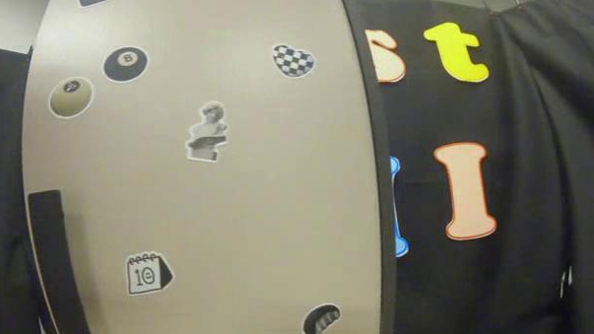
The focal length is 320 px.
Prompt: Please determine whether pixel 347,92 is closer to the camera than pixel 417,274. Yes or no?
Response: Yes

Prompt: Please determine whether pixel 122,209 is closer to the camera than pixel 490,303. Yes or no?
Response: Yes

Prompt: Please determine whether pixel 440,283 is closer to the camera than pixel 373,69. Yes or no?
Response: No

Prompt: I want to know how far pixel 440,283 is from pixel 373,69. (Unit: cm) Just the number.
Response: 73

